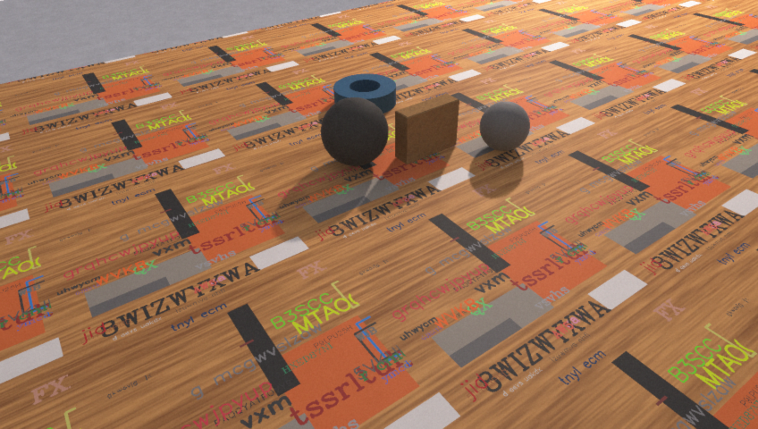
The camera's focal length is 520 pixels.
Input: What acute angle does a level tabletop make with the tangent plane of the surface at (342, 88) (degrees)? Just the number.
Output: 0
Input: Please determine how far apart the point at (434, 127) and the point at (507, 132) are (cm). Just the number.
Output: 6.0
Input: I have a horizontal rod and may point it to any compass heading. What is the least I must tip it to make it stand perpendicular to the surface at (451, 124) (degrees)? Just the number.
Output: 0
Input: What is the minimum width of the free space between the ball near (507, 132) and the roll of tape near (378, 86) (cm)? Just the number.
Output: 10.6
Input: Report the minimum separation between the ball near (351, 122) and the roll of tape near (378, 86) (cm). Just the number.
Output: 5.8
